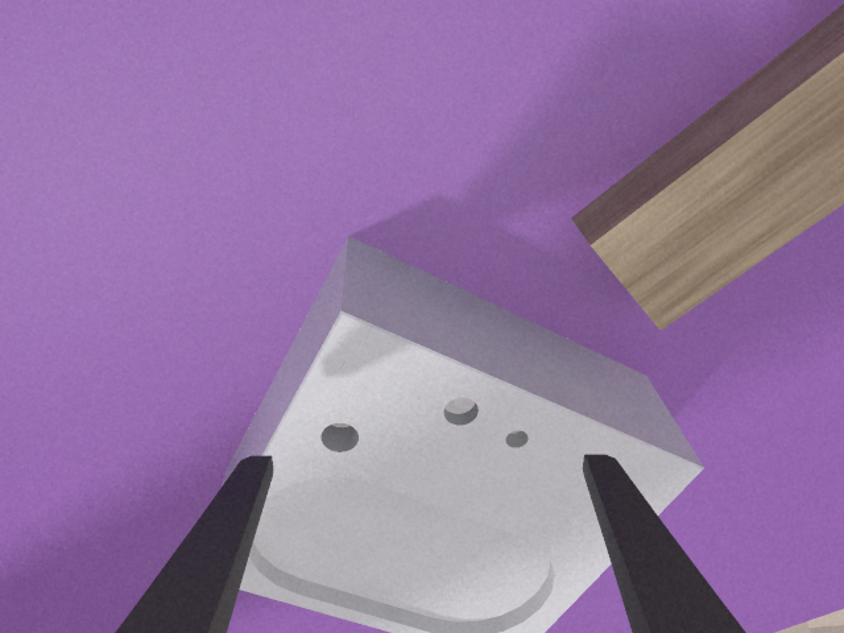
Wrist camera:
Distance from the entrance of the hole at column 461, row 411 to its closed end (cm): 0.4
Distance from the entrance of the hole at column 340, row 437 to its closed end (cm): 0.9
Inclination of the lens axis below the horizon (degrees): 60
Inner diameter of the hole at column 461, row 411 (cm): 0.8
